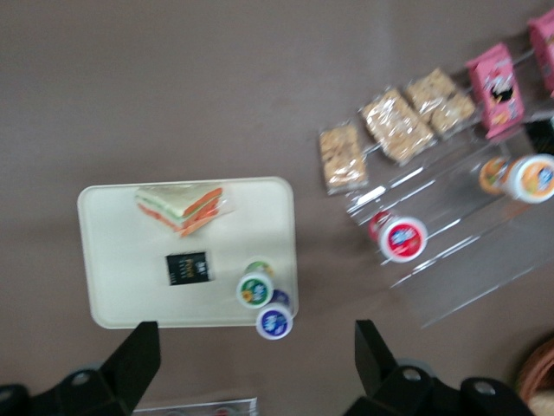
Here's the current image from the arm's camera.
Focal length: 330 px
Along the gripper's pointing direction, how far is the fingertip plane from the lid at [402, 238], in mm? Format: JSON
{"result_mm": 258}
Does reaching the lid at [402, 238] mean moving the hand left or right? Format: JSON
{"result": "right"}
